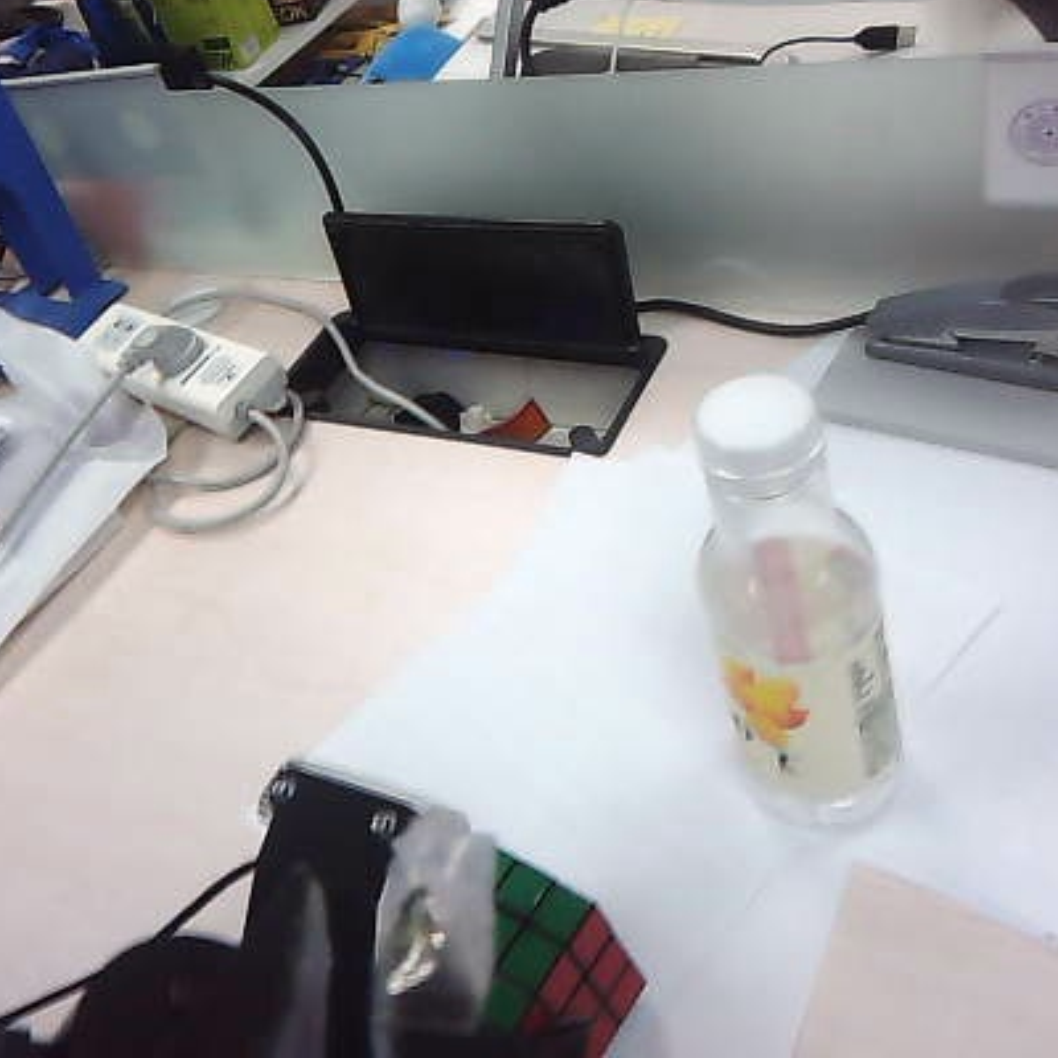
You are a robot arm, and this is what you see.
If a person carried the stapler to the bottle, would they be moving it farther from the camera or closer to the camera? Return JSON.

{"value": "closer"}

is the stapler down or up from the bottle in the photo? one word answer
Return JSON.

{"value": "up"}

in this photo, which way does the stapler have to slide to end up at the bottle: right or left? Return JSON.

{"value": "left"}

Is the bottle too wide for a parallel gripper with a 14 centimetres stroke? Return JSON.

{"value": false}

